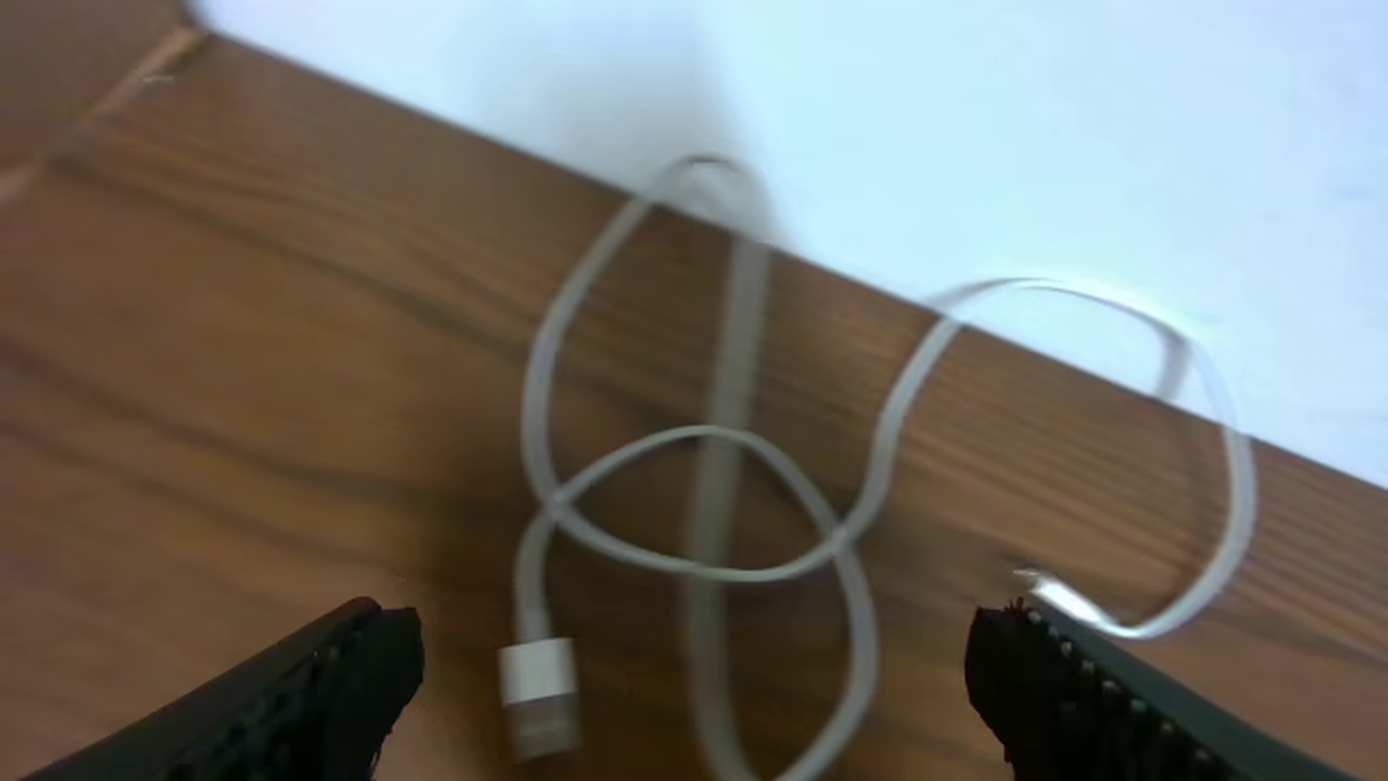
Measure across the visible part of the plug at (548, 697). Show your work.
True size ≈ 1.8 cm
Edges: (503, 703), (576, 694)
Size in pixels = sqrt((576 - 503)^2 + (703 - 694)^2) = 74 px
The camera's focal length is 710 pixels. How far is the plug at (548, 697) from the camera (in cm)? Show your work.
Depth = focal length * true size / size in pixels = 710 * 1.8 / 74 = 17.3 cm
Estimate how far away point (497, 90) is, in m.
0.247
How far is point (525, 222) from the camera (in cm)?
24.9
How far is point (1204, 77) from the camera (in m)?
0.164
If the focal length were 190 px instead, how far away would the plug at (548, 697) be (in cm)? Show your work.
Depth = focal length * true size / size in pixels = 190 * 1.8 / 74 = 4.6 cm
